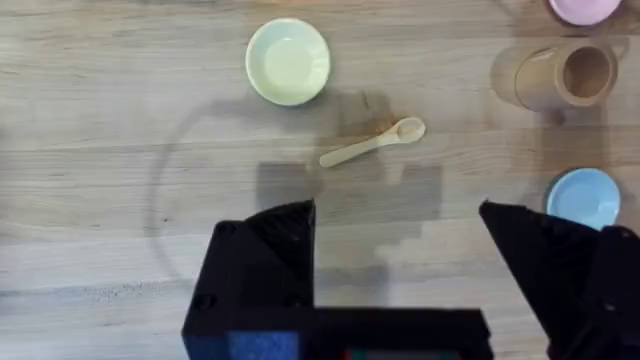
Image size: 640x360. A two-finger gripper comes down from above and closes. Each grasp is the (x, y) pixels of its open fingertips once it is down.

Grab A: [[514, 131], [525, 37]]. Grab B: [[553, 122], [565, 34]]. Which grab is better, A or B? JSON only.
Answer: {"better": "B", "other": "slips"}

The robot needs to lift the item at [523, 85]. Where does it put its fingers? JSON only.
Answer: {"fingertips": [[557, 35], [568, 119]]}

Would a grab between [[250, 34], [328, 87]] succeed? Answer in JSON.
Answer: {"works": true}

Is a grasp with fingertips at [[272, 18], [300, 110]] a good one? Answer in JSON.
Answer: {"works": true}

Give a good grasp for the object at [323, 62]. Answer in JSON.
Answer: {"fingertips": [[241, 66], [334, 62]]}

